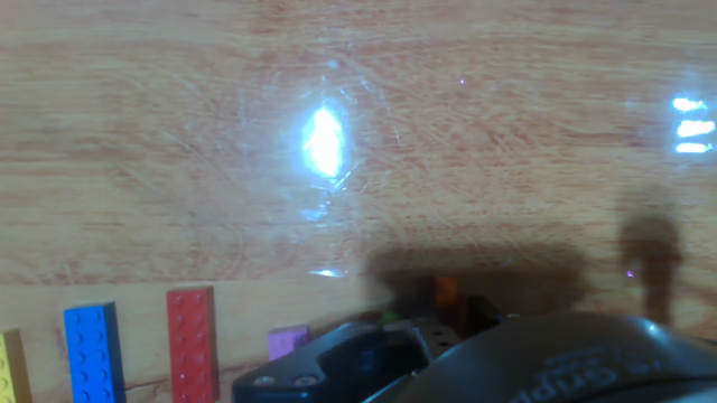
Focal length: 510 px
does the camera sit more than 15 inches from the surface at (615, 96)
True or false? False
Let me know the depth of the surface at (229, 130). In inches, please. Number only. 8.6
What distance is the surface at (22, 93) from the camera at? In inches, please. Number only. 8.4
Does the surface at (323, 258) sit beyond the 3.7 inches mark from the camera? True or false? True
